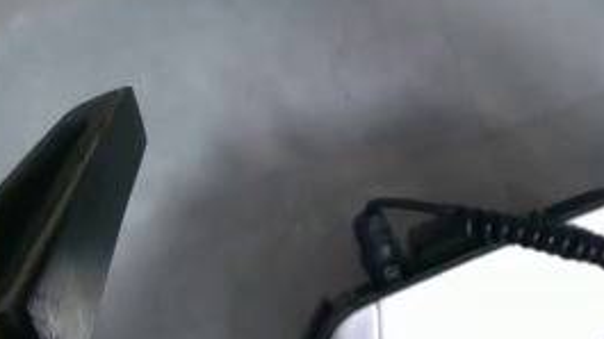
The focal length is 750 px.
> In terms of distance to the camera, which is greater: the spot at pixel (498, 267) or the spot at pixel (482, 28)?
The spot at pixel (482, 28) is further.
> In terms of distance to the camera, which is greater: the spot at pixel (482, 296) or the spot at pixel (128, 310)?
The spot at pixel (128, 310) is further.
> Please report the distance between the lens and the spot at pixel (203, 319). [m] A rough figure will do.
Somewhere near 0.69 m.
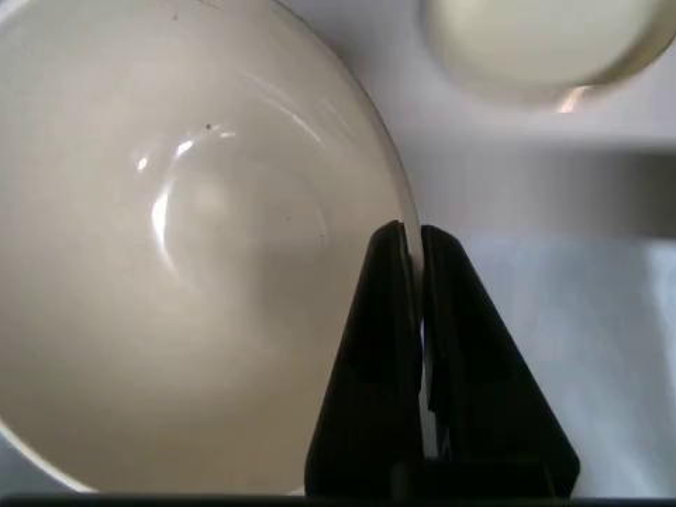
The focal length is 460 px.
> In terms of distance to the camera, which is greater: the spot at pixel (609, 172) or the cream bowl at (171, 240)?
The spot at pixel (609, 172) is further.
> In terms of distance to the camera, which is greater: the spot at pixel (128, 386) or the spot at pixel (507, 204)?
The spot at pixel (507, 204) is further.
> Please report the distance between the lens and the spot at pixel (273, 47). [m] A rough figure will do.
Somewhere near 0.13 m.
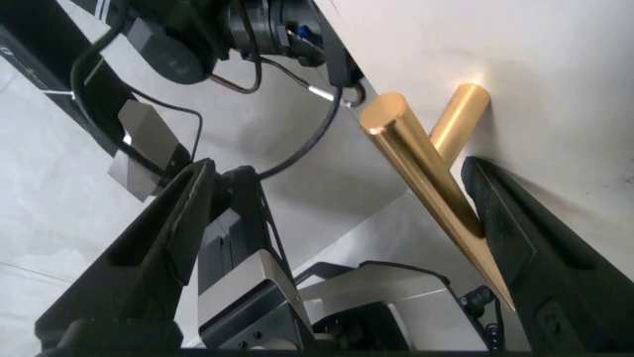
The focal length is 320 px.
> In terms of distance to the camera, which is greater: the spot at pixel (221, 134) or the spot at pixel (295, 250)?
The spot at pixel (295, 250) is further.
> In terms of distance to the camera, which is greater: the spot at pixel (344, 240) or the spot at pixel (66, 182)?
The spot at pixel (344, 240) is further.
> Please report the distance between the lens and the spot at pixel (274, 150). [m] A rough figure will do.
Somewhere near 0.76 m.
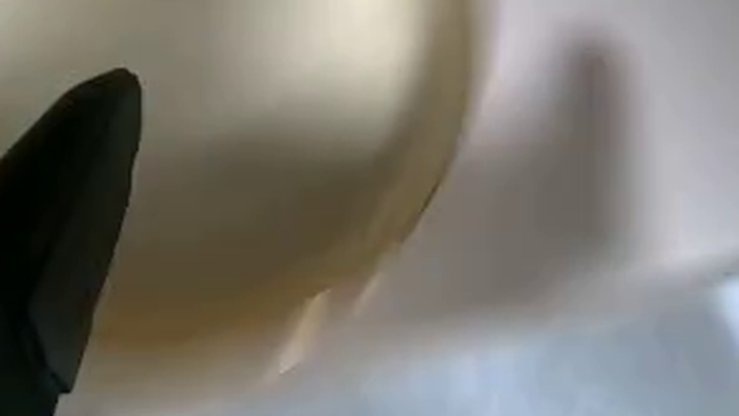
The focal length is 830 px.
> Please report the distance between the lens and the spot at pixel (725, 66). [m] A rough figure will do.
Somewhere near 0.19 m.
